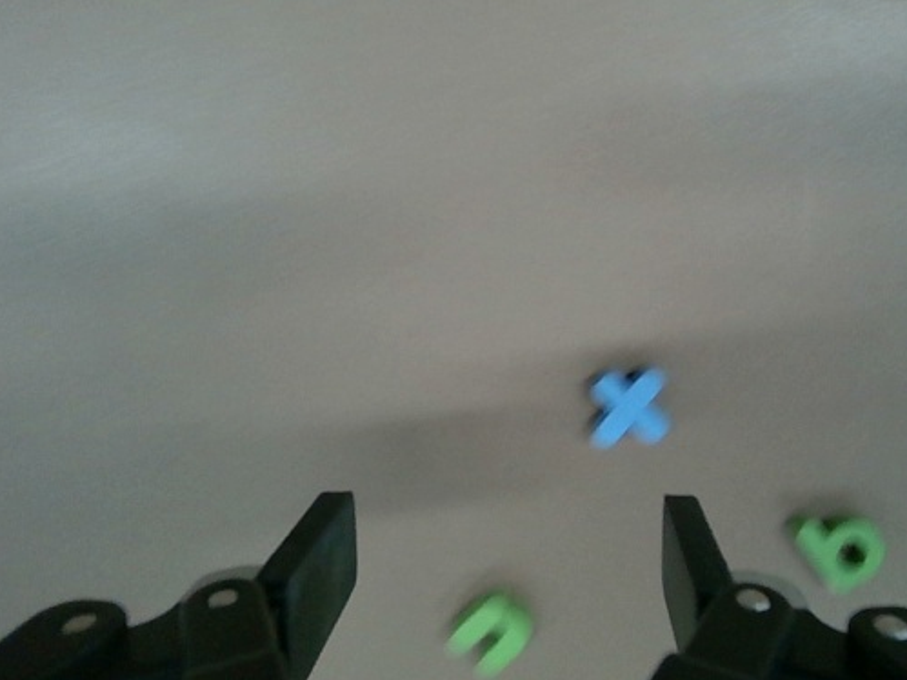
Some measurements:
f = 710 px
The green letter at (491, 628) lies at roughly 25.1 centimeters from the camera.
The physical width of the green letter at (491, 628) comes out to 2.5 centimeters.
